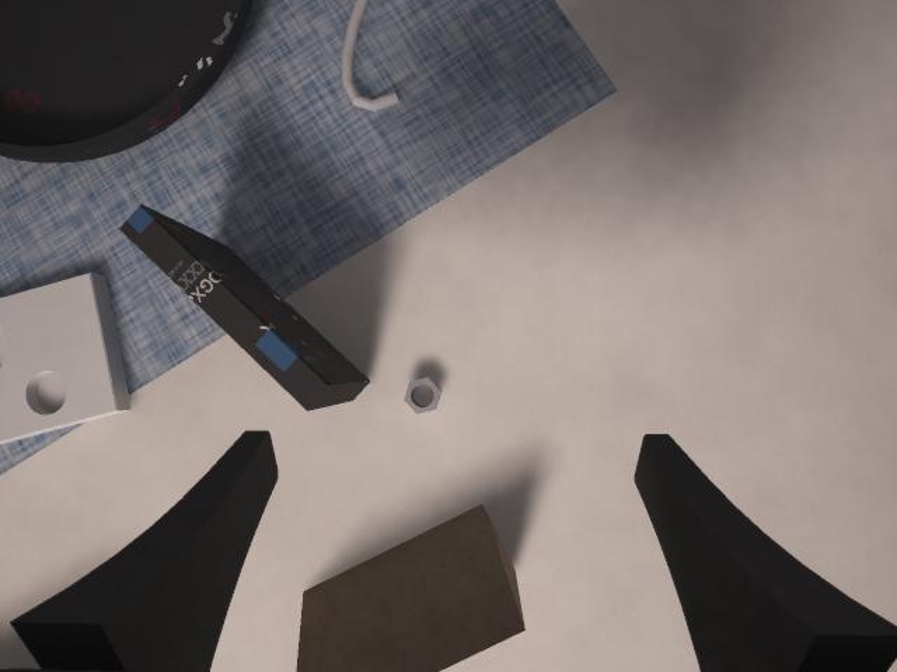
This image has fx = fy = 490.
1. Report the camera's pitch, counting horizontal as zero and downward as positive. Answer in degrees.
84°
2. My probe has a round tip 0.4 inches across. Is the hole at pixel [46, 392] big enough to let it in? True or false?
true
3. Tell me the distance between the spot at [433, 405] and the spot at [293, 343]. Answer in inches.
2.4 inches
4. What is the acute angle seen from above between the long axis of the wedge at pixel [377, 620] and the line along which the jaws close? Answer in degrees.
27°
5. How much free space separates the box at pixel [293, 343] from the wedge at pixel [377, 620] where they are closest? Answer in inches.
2.3 inches
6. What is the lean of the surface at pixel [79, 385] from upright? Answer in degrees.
90°
